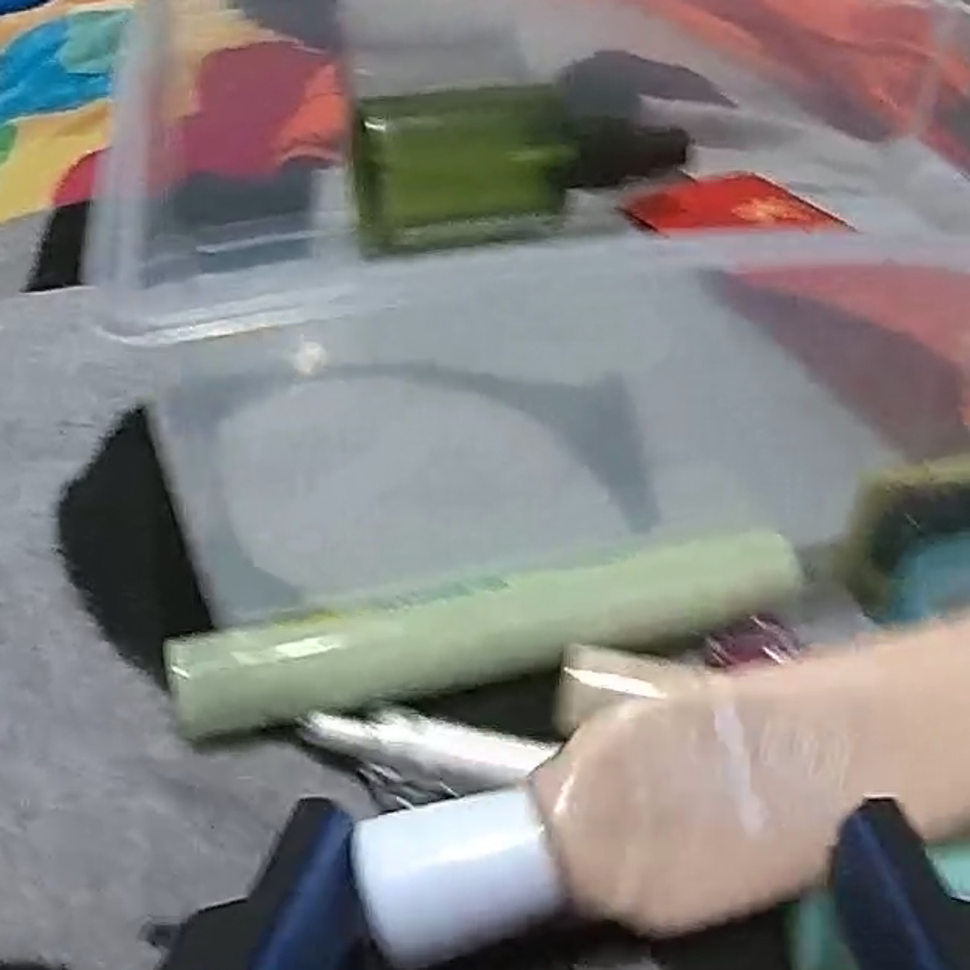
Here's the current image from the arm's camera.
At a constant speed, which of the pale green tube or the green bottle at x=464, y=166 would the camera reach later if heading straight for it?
The green bottle

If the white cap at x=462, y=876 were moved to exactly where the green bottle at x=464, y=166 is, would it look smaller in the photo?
Yes

